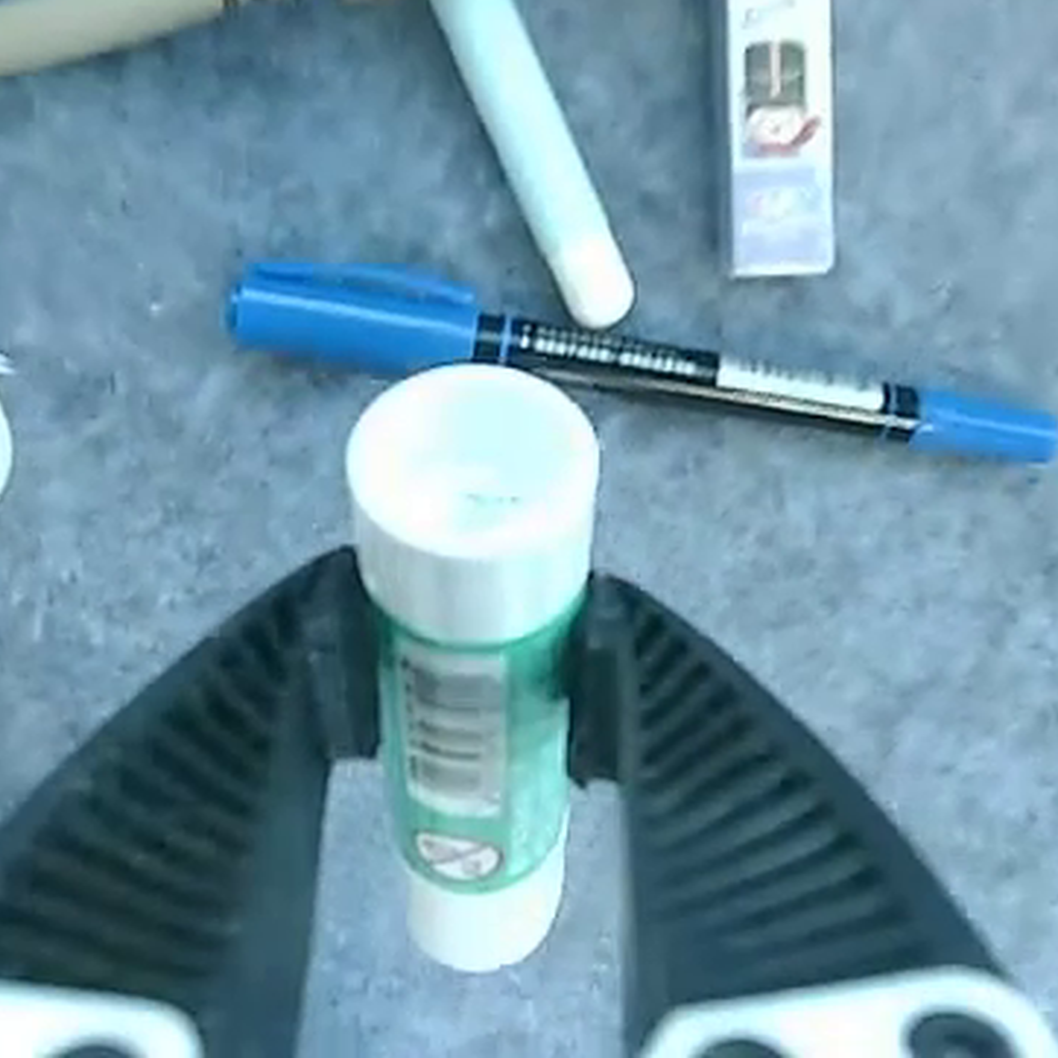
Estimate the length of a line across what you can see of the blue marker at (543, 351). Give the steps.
Real size ≈ 13.9 cm
Edges: (235, 289), (1054, 456)
Size in the image = √((1054 - 235)² + (456 - 289)²) = 836 px
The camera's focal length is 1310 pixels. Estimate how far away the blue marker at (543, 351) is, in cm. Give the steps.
Depth = focal length × real size / size in the image = 1310 × 13.9 / 836 = 21.8 cm
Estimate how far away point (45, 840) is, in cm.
8.8
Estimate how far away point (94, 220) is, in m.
0.217
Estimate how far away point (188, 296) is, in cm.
22.0
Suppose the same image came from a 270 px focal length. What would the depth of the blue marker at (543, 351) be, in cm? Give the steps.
Depth = focal length × real size / size in the image = 270 × 13.9 / 836 = 4.5 cm
